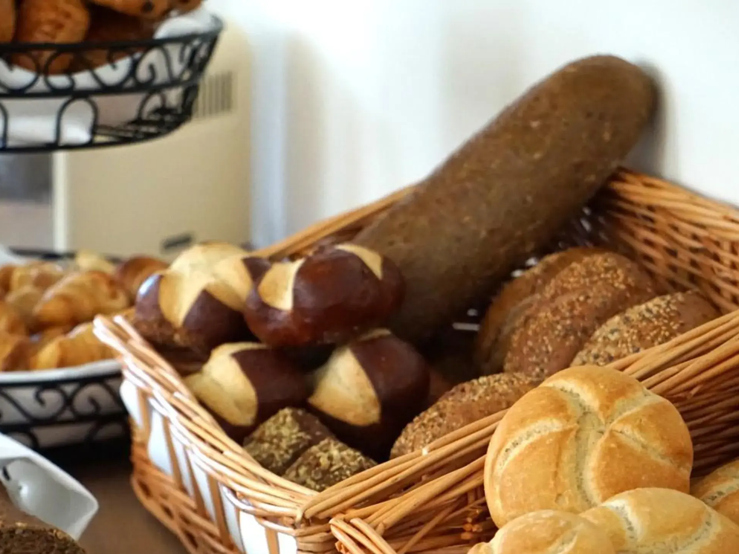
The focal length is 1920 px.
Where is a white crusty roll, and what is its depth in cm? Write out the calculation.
Pixel: (584, 444)
Endpoints: (485, 469), (682, 421)
Size in the image = √((682 − 485)² + (469 − 421)²) = 203 px
True size ≈ 9.4 cm
Distance = focal length × true size / size in the image = 1920 × 9.4 / 203 = 88.9 cm
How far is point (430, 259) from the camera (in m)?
1.16
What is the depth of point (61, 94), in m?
1.23
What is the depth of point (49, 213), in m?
1.66
